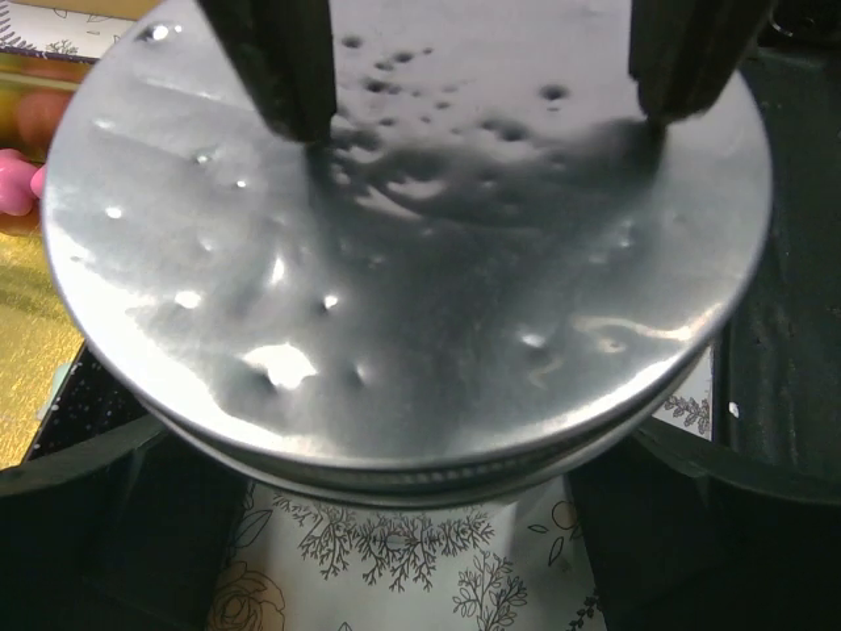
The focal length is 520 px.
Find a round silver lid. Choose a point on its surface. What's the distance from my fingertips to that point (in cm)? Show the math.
Where the fingertips would meet: at (405, 382), depth ≈ 14.9 cm
Round silver lid: at (468, 281), depth ≈ 5.4 cm
Forward = object depth - fingertip depth = 5.4 - 14.9 = -9.5 cm
Right of the fingertips ≈ 0.7 cm
Down from the fingertips ≈ -2.2 cm
Straight-line distance = √(forward² + right² + down²) = √((-9.5)² + 0.7² + (-2.2)²) = 9.8 cm
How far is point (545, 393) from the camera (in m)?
0.05
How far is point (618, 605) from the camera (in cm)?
10.0
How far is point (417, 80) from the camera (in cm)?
6.7
